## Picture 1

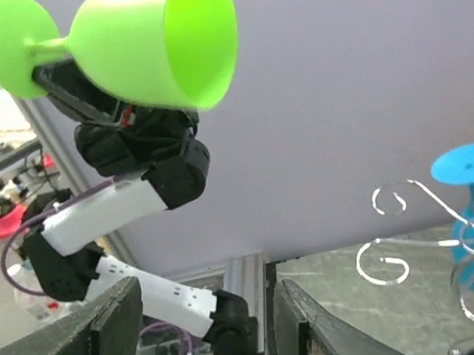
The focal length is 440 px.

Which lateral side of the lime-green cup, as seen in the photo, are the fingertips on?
right
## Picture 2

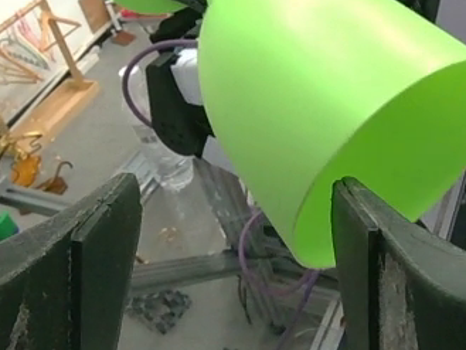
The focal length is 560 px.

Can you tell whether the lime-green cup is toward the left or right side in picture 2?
right
